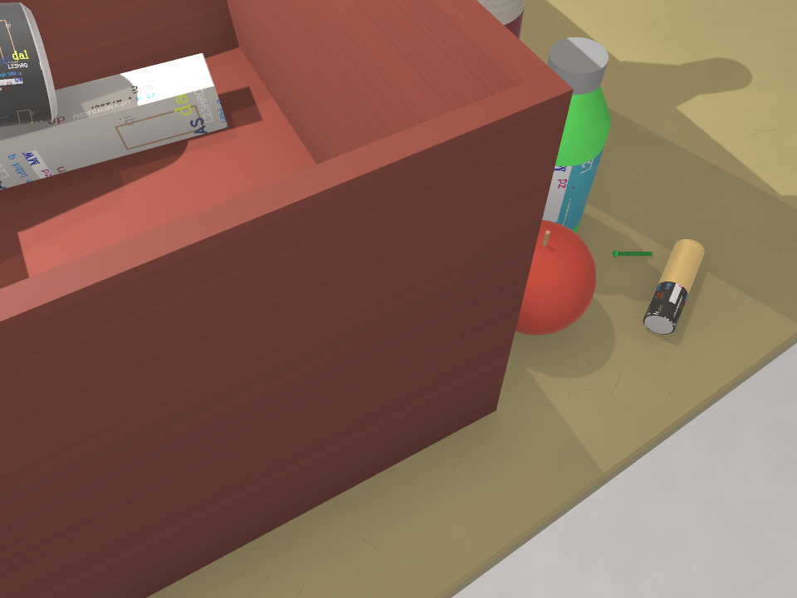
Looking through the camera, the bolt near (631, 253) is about 415 mm away.
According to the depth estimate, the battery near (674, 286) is 382 mm from the camera.
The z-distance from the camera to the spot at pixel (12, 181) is 462 mm.
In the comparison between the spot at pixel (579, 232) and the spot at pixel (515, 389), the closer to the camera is the spot at pixel (515, 389).
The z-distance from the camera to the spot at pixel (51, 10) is 459 mm.
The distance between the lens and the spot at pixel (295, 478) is 291 mm.
